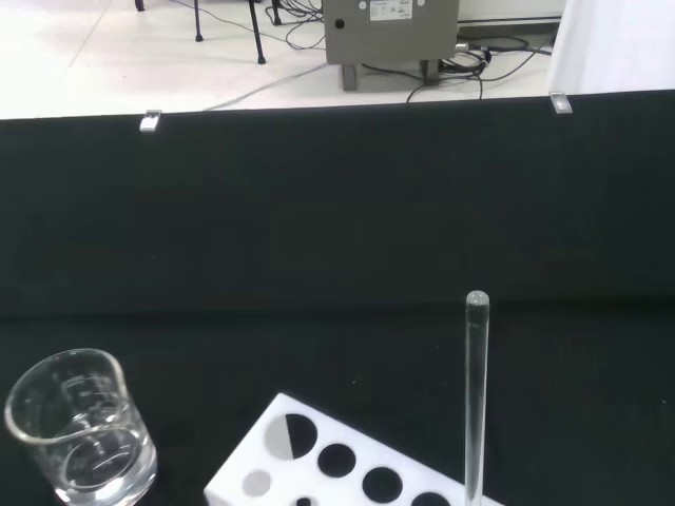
Distance of the spot at pixel 94,399 from the lens? Reply in plain English.
0.430 metres, roughly.
Determine whether the spot at pixel 269,416 or the spot at pixel 229,182 is closer to the camera. Reply in plain English.
The spot at pixel 269,416.
How far from the camera would you say the spot at pixel 164,58 is? Reply in plain English.
That's 2.574 metres.
Which is further off, the spot at pixel 283,191 or the spot at pixel 187,468? Reply in plain English.
the spot at pixel 283,191
How far does the camera sit from the spot at pixel 373,66? Reply in plain English.
About 2.447 metres.
I want to know how far the spot at pixel 269,416 is from the spot at pixel 187,468. Reply in plain English.
They're about 0.112 metres apart.
How far would I have to move to get from the spot at pixel 164,58 to the spot at pixel 373,66 in a straight line? Reply in plain English.
About 0.838 metres, straight-line.
Roughly how far is the spot at pixel 283,191 from the spot at pixel 229,182 in the actual scene? Reply in plain English.
approx 0.062 metres
